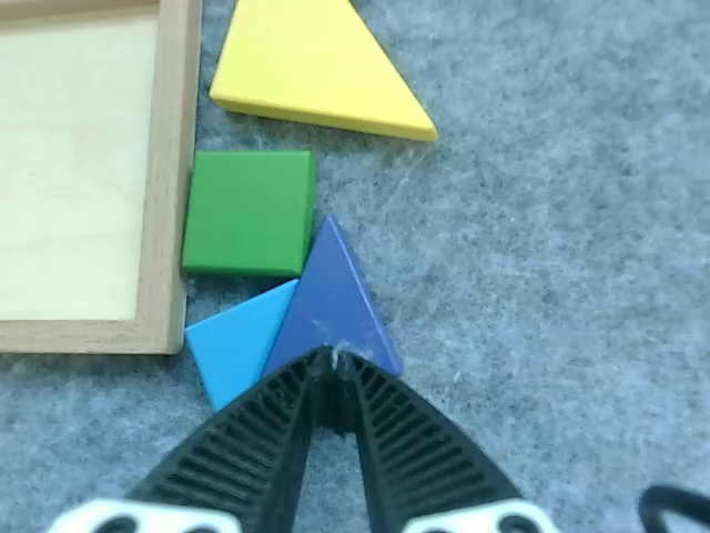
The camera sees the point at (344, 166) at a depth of 143 mm.
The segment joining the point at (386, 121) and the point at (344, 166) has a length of 18 mm.
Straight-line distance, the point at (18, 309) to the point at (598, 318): 163 mm.
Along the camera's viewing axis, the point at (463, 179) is 138 mm out.
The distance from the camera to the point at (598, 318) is 128 mm.
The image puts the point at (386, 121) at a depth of 135 mm.
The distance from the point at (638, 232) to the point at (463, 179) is 47 mm.
